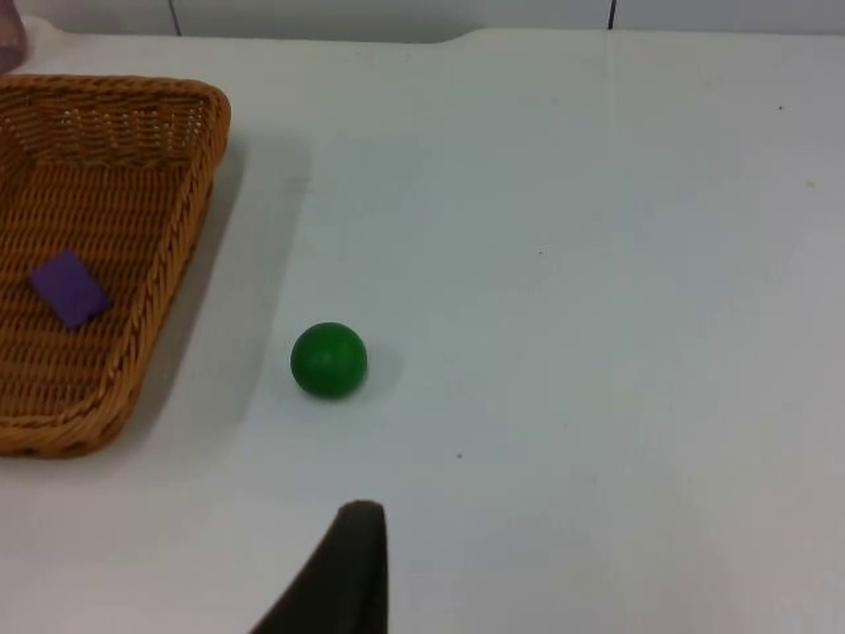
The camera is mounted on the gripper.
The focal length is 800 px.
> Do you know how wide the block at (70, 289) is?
3.0 cm
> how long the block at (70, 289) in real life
4.2 cm
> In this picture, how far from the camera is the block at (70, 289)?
48.7 cm
